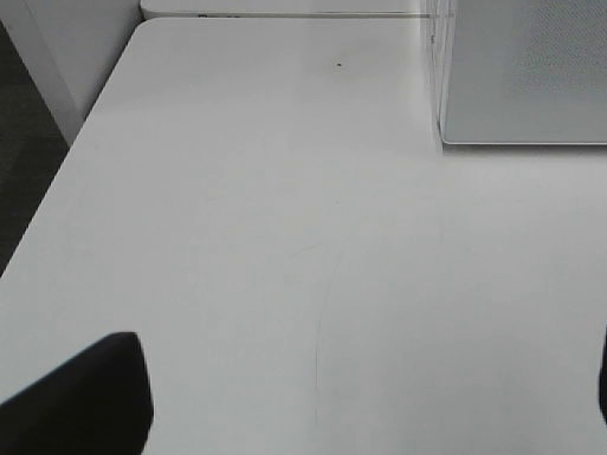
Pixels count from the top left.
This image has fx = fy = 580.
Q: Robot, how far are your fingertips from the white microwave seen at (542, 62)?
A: 40 centimeters
